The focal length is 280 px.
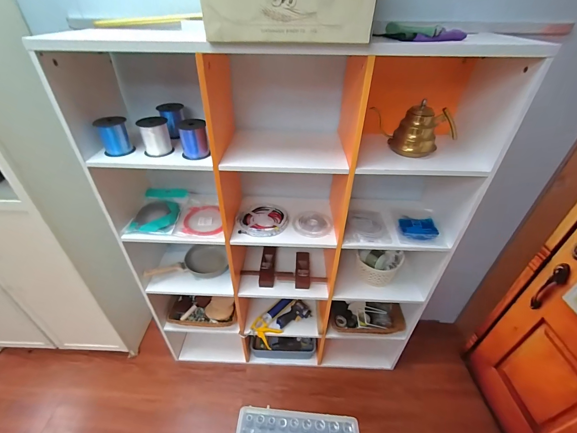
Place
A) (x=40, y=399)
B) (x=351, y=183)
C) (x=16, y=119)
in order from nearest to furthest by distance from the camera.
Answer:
(x=351, y=183)
(x=16, y=119)
(x=40, y=399)

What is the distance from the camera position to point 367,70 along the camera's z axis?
2.169ft

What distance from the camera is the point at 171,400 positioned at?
1506 mm

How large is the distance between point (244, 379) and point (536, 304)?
1.408 m

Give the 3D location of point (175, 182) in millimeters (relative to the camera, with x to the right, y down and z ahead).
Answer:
(-474, -142, 1170)

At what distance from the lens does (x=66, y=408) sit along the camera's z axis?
1434 millimetres

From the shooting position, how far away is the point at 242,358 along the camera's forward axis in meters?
1.562

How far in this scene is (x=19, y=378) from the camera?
4.789 feet

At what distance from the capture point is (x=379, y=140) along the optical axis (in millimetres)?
935

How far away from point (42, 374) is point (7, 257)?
0.730m

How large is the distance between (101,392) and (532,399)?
206.7cm

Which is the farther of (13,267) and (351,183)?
(13,267)

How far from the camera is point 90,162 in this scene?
837 mm

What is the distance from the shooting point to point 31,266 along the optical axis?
4.241 feet

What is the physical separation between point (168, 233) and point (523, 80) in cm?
114.2

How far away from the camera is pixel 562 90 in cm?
114.7

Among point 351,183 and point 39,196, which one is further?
point 39,196

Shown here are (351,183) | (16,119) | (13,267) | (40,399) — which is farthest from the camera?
(40,399)

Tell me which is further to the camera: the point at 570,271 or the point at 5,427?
the point at 5,427

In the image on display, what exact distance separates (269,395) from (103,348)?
3.169 ft

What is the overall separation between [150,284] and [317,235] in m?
0.768

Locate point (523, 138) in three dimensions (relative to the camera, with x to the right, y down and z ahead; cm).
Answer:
(112.3, -37.4, 136.7)

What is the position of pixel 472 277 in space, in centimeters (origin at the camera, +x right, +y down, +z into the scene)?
(113.8, 37.6, 175.4)
